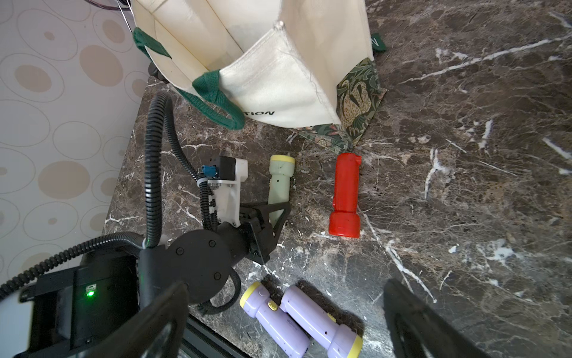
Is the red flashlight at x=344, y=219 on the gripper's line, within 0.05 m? no
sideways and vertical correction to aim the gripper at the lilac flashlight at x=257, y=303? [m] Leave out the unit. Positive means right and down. -0.046, 0.225
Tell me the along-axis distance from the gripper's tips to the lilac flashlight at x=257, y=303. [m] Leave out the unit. 0.141
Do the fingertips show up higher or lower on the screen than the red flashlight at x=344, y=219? lower
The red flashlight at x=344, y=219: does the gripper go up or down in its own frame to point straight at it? down
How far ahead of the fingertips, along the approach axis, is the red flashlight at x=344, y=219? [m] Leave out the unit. 0.171
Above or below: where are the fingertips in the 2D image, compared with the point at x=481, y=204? below
